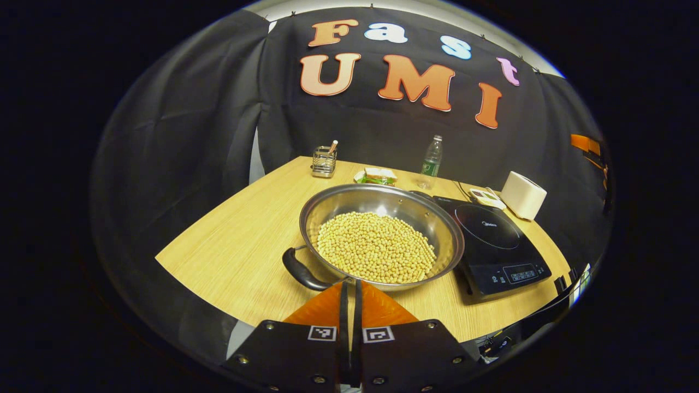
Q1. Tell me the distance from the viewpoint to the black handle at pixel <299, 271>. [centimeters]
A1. The depth is 18 cm.

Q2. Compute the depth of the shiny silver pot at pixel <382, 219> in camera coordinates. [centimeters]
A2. Roughly 39 cm from the viewpoint.

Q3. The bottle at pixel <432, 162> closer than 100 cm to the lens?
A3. yep

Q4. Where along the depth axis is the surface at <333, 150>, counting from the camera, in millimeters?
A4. It's about 596 mm away.

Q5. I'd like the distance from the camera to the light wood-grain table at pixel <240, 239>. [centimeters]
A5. I'd say 29 cm.

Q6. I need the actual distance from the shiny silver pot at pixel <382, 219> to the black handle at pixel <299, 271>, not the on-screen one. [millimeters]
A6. My estimate is 248 mm.

